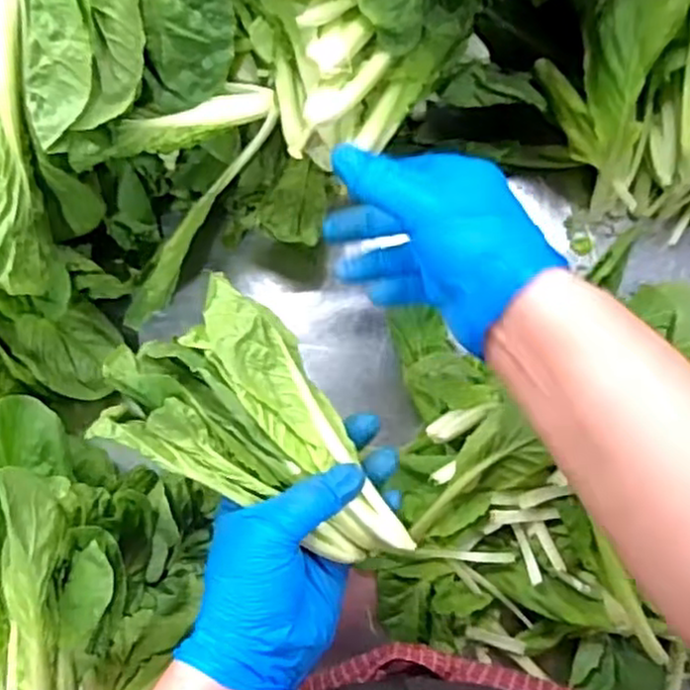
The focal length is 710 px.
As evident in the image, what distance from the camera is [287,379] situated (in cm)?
37.9

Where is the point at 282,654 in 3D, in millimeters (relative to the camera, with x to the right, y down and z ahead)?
(-31, 153, 340)

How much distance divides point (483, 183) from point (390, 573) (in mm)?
270

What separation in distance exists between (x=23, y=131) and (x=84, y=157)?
37 millimetres

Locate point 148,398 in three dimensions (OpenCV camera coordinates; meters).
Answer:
(-0.099, 0.027, 0.349)

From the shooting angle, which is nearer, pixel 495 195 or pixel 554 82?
pixel 495 195

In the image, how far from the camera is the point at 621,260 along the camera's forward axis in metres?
0.53

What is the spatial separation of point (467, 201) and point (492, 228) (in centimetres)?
1.9

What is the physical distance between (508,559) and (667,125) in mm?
296

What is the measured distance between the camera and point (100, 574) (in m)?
0.38

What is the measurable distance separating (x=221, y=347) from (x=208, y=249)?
0.654ft

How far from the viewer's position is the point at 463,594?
1.578ft

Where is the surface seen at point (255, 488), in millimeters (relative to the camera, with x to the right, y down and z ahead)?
(-48, 76, 369)

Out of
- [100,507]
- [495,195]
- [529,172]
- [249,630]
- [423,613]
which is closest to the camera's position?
[249,630]

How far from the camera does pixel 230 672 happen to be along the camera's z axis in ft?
1.08

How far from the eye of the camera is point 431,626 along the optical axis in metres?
0.48

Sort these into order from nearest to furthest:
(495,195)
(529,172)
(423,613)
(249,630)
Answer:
(249,630) → (495,195) → (423,613) → (529,172)

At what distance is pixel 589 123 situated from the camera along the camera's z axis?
1.611ft

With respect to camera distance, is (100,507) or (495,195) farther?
(100,507)

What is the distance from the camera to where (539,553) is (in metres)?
0.47

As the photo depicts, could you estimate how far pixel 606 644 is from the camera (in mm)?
485

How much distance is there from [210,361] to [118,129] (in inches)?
5.91

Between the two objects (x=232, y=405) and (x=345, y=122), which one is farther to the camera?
(x=345, y=122)
